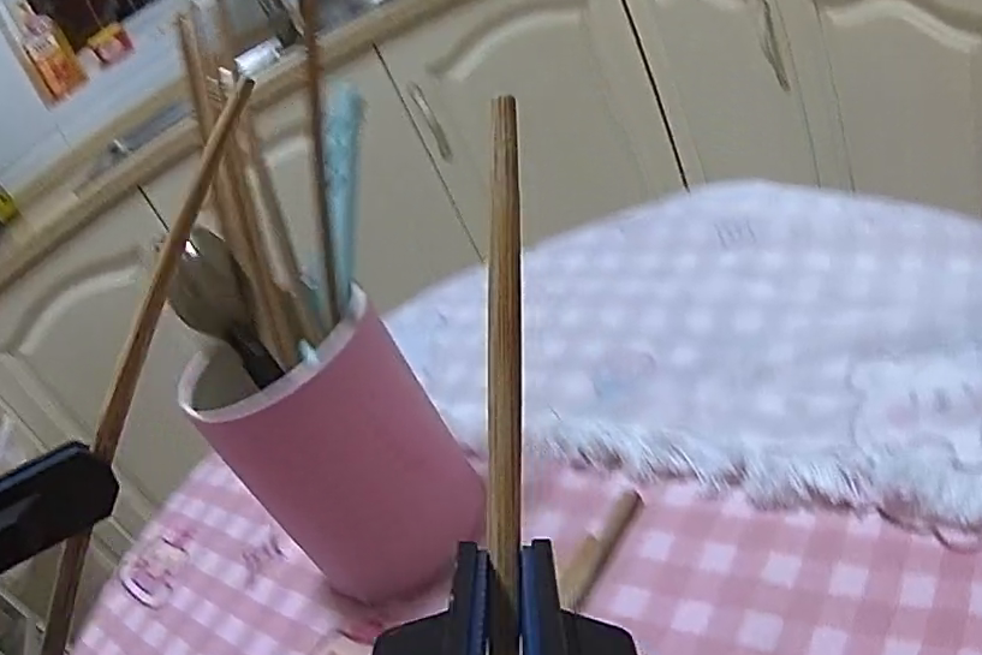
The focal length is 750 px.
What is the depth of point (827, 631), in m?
0.21
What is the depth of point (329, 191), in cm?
25.5
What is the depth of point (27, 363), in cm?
107.5
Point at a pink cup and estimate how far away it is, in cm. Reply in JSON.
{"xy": [347, 453], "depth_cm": 25.3}
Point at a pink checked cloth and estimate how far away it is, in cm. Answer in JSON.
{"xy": [795, 621], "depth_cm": 21.7}
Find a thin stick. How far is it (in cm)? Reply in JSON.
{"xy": [507, 285], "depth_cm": 15.5}
